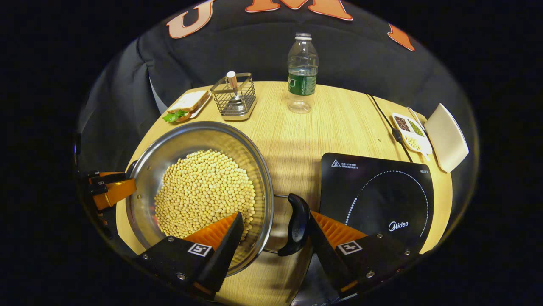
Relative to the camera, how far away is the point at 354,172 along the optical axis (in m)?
0.164

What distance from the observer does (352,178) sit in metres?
0.159

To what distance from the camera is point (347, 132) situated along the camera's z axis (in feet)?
0.871

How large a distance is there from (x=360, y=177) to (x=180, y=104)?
1.571 feet

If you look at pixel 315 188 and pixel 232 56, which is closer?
pixel 315 188

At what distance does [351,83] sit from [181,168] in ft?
1.962

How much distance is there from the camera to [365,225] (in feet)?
0.379

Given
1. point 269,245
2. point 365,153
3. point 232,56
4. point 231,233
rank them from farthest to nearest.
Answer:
point 232,56
point 365,153
point 269,245
point 231,233

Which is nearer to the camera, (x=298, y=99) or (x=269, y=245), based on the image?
(x=269, y=245)

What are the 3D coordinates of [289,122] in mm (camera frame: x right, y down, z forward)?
(39, -86, 293)

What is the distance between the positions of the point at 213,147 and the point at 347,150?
254 millimetres

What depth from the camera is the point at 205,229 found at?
0.096 metres

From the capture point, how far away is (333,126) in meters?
0.279

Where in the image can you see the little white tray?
[410, 132]

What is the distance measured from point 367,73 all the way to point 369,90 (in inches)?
3.56

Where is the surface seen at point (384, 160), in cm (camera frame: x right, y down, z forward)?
(19.2, 0.8, 17.2)

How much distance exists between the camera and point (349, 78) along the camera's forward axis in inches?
14.00

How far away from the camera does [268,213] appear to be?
0.400 feet
